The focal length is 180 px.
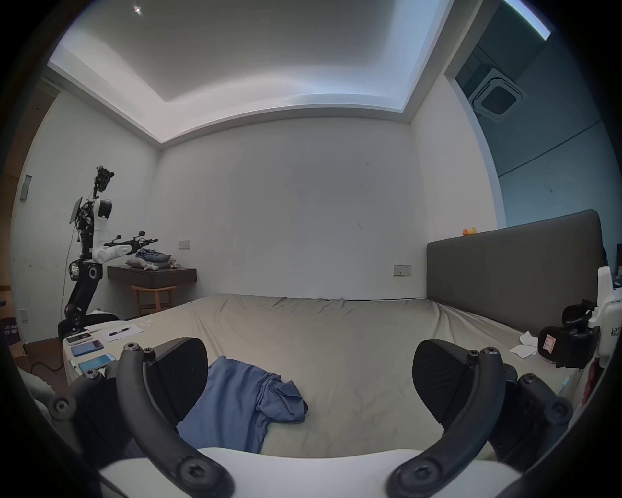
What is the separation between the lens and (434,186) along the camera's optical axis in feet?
4.432

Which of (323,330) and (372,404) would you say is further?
(323,330)

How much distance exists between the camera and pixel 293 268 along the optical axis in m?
1.596

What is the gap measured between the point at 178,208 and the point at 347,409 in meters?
2.300

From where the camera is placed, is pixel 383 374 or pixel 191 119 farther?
pixel 191 119

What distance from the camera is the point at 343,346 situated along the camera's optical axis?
2.270 feet

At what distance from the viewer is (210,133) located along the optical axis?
5.749 ft

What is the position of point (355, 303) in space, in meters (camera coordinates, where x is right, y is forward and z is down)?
(0.354, 1.398, 0.428)

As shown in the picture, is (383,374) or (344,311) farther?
(344,311)

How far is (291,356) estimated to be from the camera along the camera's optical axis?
24.02 inches

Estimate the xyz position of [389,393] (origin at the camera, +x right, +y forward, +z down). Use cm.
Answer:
(21.2, 36.8, 38.7)

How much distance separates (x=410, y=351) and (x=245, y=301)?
1248 mm

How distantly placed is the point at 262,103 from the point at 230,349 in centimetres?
231.1

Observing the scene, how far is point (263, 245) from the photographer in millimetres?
1627

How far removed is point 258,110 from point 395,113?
147.3 centimetres

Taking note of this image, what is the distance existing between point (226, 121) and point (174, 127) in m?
1.045

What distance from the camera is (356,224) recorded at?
157.8cm

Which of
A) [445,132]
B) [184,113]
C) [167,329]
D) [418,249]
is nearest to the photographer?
[167,329]

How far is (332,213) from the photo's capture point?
1.597m

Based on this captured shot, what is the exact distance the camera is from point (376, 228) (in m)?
1.562

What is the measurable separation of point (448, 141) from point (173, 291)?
3032 millimetres

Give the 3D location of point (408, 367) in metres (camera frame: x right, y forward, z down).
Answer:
(0.323, 0.479, 0.390)

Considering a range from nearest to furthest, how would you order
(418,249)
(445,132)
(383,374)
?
(383,374), (445,132), (418,249)
